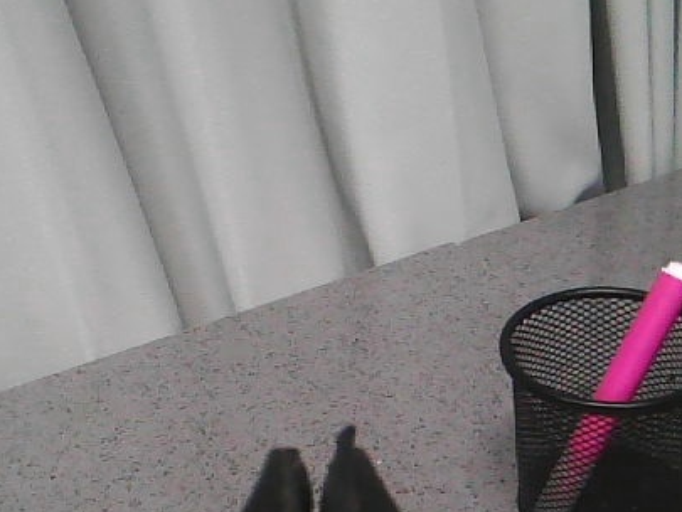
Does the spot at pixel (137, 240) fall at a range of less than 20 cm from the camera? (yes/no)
No
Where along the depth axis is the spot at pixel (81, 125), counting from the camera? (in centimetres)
I'd say 50.9 cm.
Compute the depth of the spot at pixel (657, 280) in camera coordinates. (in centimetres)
36.0 cm, roughly.
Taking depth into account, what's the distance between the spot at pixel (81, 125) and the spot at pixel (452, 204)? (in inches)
It comes to 11.1 in.
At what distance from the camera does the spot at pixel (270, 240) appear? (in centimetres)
It's 60.0 cm away.
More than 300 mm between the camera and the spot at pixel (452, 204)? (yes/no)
Yes
